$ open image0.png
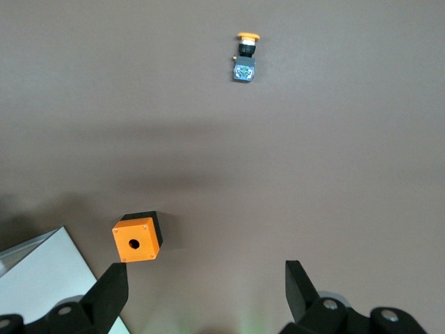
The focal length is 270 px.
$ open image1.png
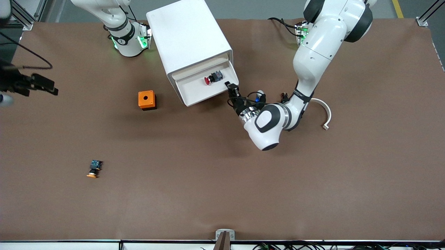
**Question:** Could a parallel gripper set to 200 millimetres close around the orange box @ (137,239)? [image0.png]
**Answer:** Yes.

